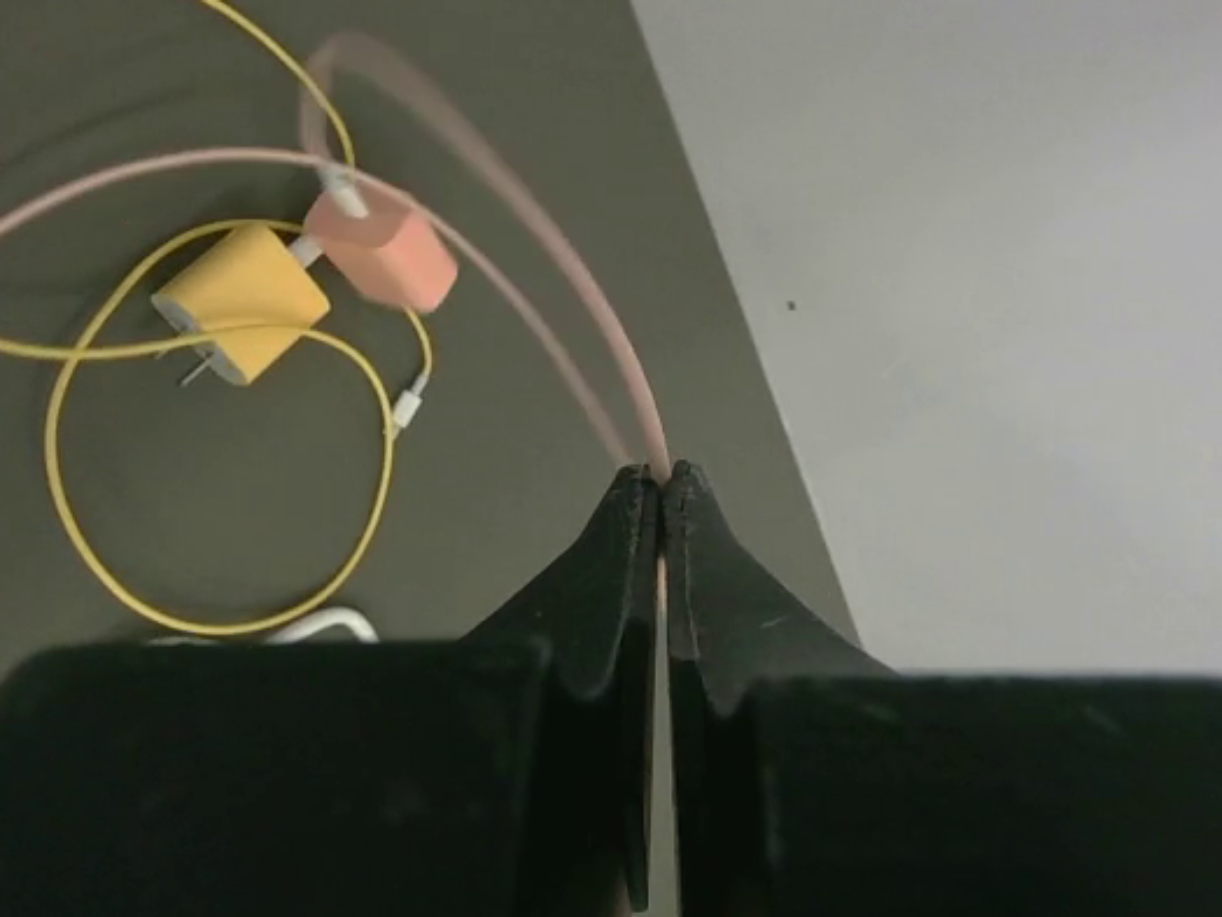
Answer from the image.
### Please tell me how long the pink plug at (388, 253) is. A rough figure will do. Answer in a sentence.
I'd say 0.06 metres.

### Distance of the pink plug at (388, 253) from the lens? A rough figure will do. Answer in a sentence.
I'd say 0.34 metres.

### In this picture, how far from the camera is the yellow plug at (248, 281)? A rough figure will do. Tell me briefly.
About 0.32 metres.

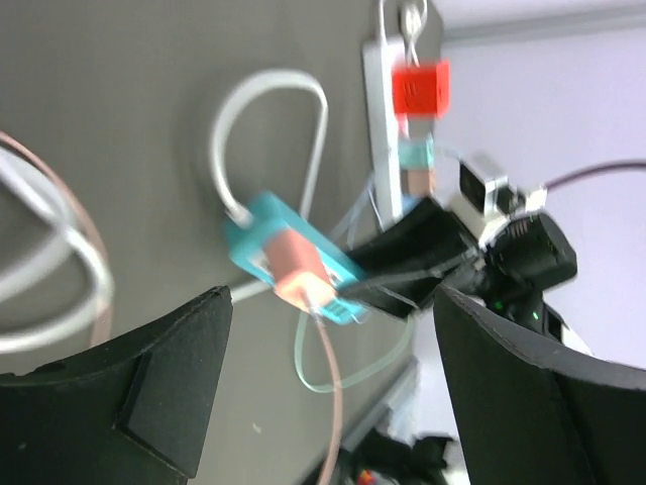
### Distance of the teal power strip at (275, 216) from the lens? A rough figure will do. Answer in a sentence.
I'd say 0.27 metres.

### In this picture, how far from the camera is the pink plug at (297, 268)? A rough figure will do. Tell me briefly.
About 0.24 metres.

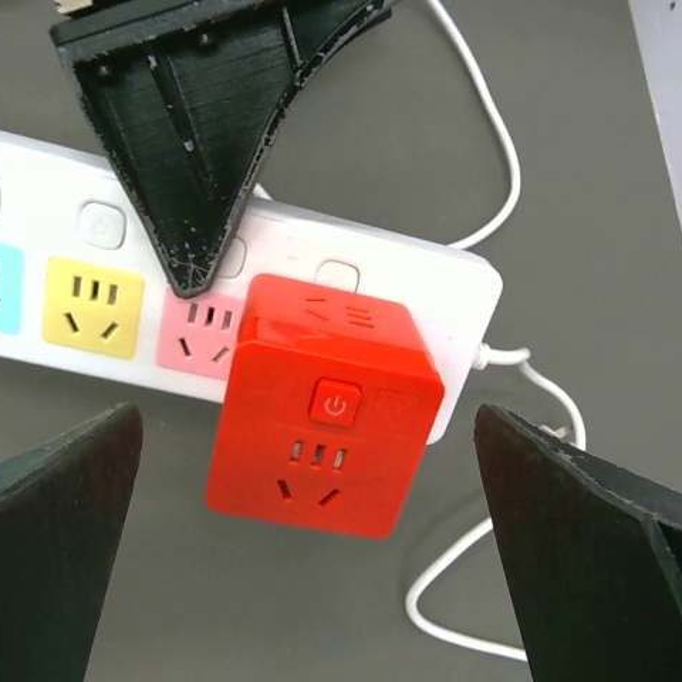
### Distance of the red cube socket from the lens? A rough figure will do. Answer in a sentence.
I'd say 0.15 metres.

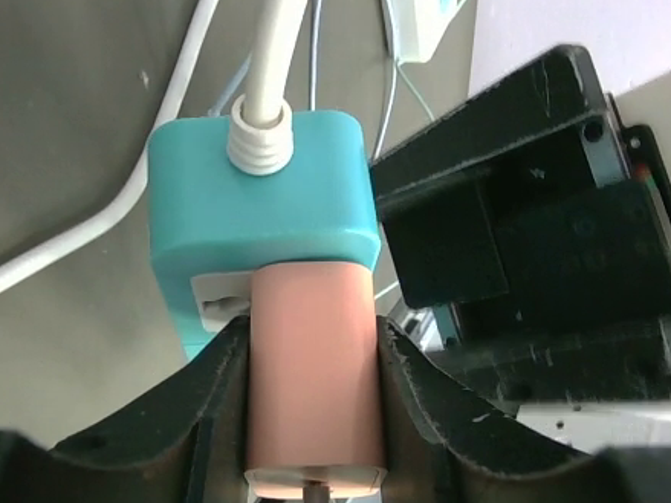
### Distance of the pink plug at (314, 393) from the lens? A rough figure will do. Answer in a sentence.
I'd say 0.11 metres.

